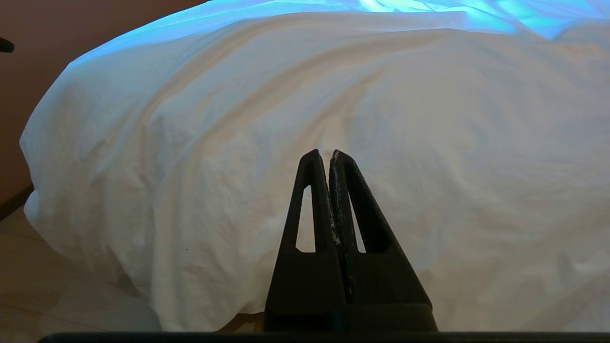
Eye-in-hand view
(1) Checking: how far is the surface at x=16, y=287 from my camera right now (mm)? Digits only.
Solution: 857
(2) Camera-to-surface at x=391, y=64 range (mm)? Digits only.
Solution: 396
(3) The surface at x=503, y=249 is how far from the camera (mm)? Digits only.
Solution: 297
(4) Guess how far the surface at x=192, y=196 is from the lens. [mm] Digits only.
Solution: 372
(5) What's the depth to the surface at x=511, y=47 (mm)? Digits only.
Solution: 419
